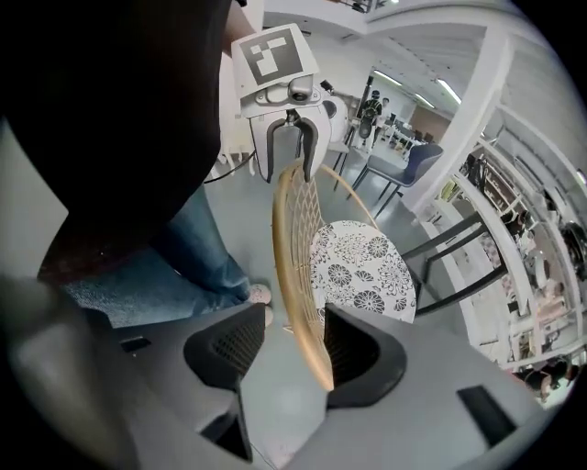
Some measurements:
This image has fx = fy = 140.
The spot at (348, 268) sits 42.6 cm from the camera.
From the look of it, the spot at (262, 235) is 105.3 cm from the camera.
From where the picture was taken, the spot at (266, 173) is about 20.5 cm away.
